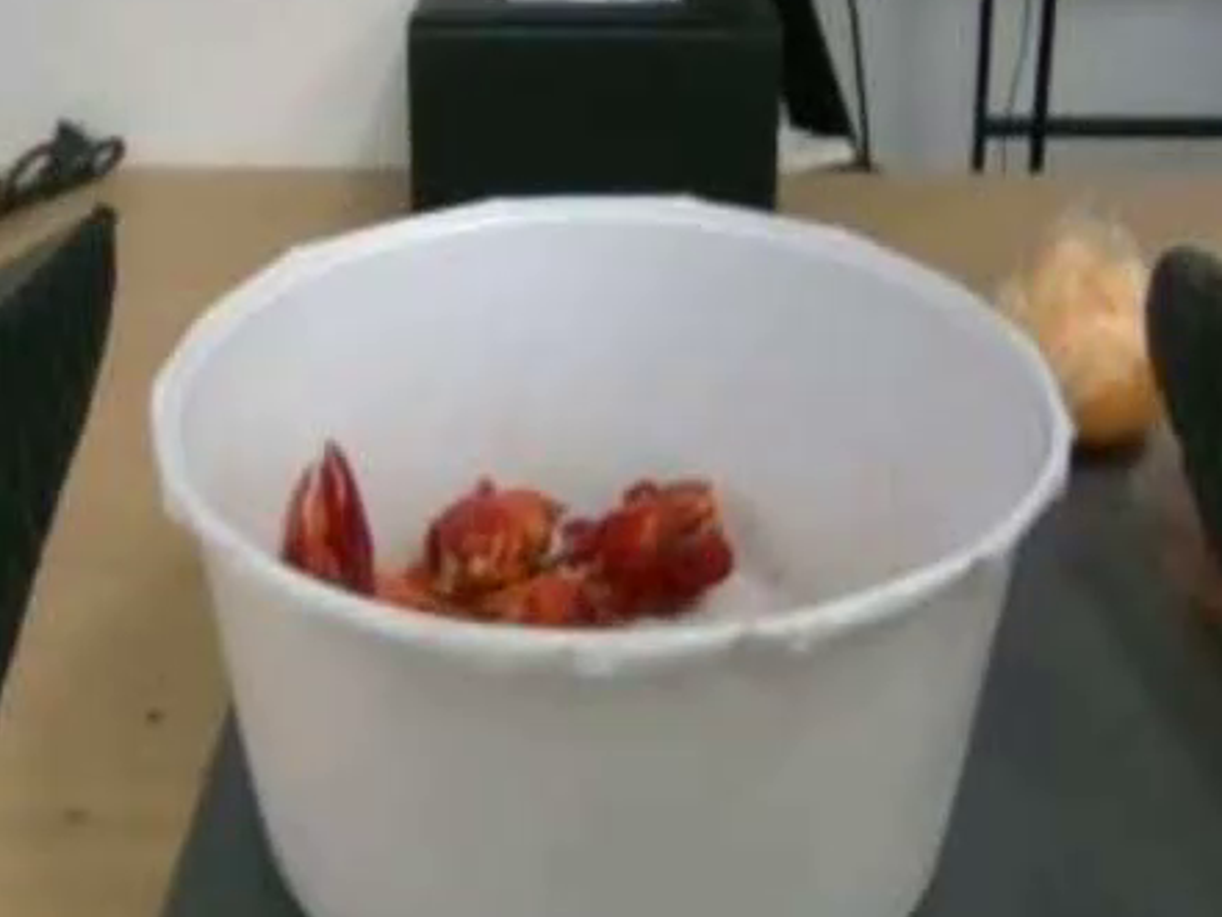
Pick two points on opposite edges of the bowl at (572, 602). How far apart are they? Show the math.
Actual size ≈ 19.0 cm
Endpoints: (153, 461), (967, 736)
Apparent size = √((967 - 153)² + (736 - 461)²) = 859 px
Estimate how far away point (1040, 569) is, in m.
0.459
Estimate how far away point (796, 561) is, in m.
0.417
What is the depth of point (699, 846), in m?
0.271
